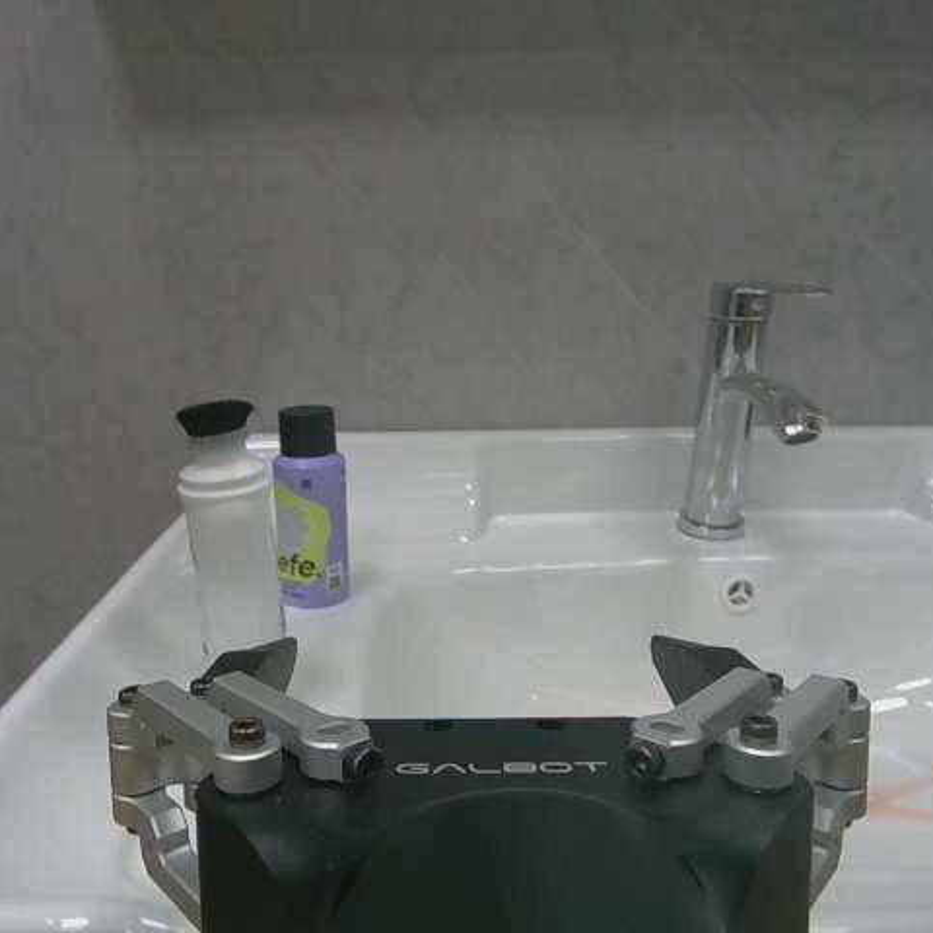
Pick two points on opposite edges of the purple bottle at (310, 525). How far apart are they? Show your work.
Physical size ≈ 12.1 cm
Endpoints: (308, 405), (313, 607)
Size in the image = √((313 - 308)² + (607 - 405)²) = 202 px
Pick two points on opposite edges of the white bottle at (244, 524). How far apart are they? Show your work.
Physical size ≈ 3.8 cm
Endpoints: (188, 534), (275, 520)
Size in the image = √((275 - 188)² + (534 - 520)²) = 88 px
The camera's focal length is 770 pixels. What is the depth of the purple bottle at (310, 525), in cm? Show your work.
Depth = focal length · physical size / size in the image = 770 · 12.1 / 202 = 46.1 cm
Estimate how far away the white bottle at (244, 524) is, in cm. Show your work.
Depth = focal length · physical size / size in the image = 770 · 3.8 / 88 = 33.2 cm
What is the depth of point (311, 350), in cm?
62.1
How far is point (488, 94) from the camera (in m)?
0.569
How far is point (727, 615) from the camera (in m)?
0.548
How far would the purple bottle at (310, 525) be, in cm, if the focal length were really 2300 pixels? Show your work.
Depth = focal length · physical size / size in the image = 2300 · 12.1 / 202 = 137.8 cm
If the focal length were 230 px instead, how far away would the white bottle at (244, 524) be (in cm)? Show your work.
Depth = focal length · physical size / size in the image = 230 · 3.8 / 88 = 9.9 cm
